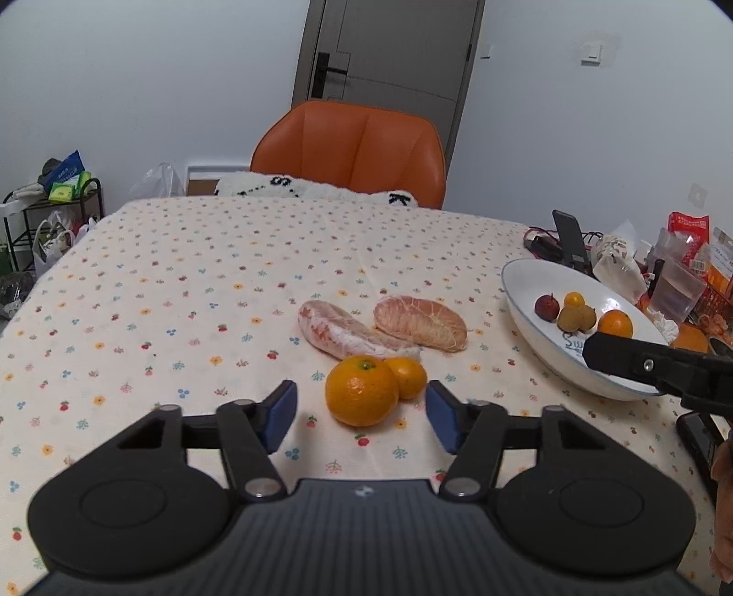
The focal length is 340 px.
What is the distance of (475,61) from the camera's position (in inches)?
54.63

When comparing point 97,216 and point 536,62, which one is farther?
point 97,216

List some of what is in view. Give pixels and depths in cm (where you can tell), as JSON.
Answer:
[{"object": "orange chair", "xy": [351, 149], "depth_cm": 79.2}, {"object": "smaller orange", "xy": [407, 377], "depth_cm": 18.8}, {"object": "white fluffy cushion", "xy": [312, 188], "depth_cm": 72.8}, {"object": "rack", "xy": [51, 206]}]

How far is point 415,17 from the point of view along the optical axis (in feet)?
4.006

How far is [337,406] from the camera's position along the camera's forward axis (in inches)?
6.41

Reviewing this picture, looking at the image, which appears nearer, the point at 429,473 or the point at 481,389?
the point at 429,473

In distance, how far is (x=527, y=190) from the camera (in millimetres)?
1188

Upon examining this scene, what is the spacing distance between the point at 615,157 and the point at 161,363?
1191 millimetres

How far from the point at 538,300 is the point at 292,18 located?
5.378 ft

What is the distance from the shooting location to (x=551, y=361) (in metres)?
0.224

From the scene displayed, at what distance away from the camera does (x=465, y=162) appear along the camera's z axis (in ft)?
5.199

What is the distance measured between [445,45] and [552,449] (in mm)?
1909

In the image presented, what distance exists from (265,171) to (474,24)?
152.3cm

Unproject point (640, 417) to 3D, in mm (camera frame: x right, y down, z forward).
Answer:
(234, 94, 206)

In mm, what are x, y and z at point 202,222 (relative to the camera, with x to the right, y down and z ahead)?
(-194, -101, 368)

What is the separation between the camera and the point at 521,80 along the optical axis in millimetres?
1111

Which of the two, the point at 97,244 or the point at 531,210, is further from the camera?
the point at 531,210

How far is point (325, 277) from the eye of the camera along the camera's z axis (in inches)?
11.93
